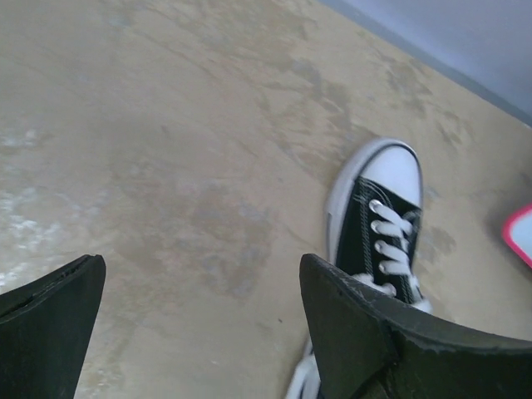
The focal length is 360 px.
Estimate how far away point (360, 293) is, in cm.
9.9
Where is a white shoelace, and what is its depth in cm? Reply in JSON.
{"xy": [396, 228], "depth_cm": 28.4}
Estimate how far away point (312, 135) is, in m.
0.33
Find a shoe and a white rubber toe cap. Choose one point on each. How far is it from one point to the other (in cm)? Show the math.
Shoe: pixel (373, 204), depth ~ 29.3 cm
White rubber toe cap: pixel (391, 170), depth ~ 30.6 cm
Gap across the image ~ 3.5 cm
Depth gap = 30.6 - 29.3 = 1.3 cm
Straight-line distance = sqrt(gap across the image**2 + depth gap**2) = sqrt(3.5**2 + 1.3**2) = 3.7 cm
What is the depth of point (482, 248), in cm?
38.2
